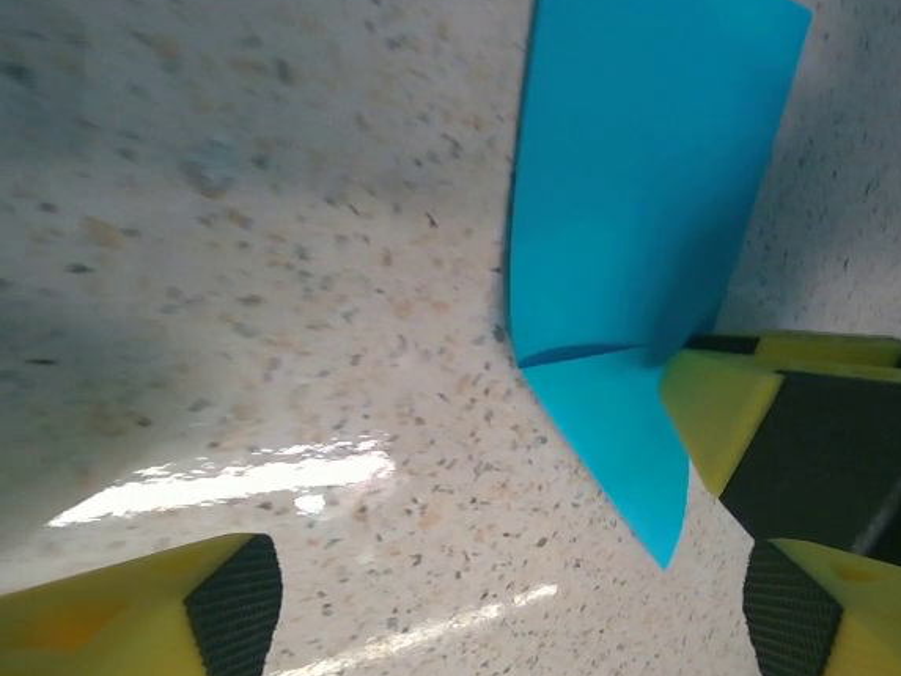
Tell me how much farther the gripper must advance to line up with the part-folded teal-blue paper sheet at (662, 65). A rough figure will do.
Close to 4 inches.

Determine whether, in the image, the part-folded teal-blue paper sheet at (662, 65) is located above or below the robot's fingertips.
The part-folded teal-blue paper sheet at (662, 65) appears above the robot's fingertips in the image.

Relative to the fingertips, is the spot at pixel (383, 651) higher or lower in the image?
The spot at pixel (383, 651) is lower in the image.

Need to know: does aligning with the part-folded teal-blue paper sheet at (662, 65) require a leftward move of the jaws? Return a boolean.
false

